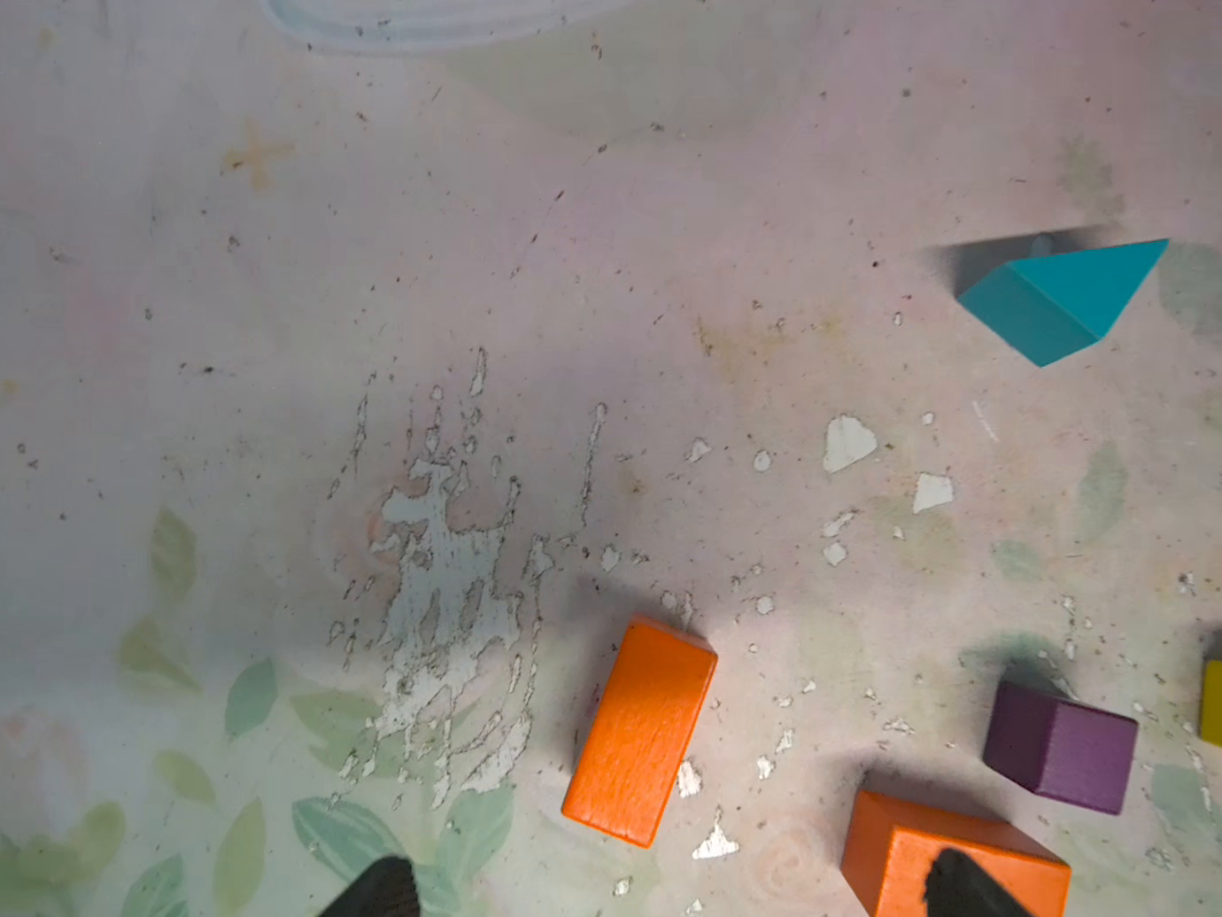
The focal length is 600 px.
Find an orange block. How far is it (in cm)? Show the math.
Position in the image: (666, 664)
Opposite edges: (596, 714), (687, 748)
Apparent span = √((687 − 596)² + (748 − 714)²) = 97 px
Real span ≈ 2.9 cm
Distance from the camera = focal length × real span / apparent span = 600 × 2.9 / 97 = 17.9 cm
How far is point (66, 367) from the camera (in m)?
0.20
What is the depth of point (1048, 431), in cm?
21.5
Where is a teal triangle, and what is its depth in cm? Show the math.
Position in the image: (1091, 280)
Opposite edges: (1087, 250), (1099, 337)
Apparent span = √((1099 − 1087)² + (337 − 250)²) = 88 px
Real span ≈ 2.7 cm
Distance from the camera = focal length × real span / apparent span = 600 × 2.7 / 88 = 18.4 cm
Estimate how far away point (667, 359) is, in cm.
21.0
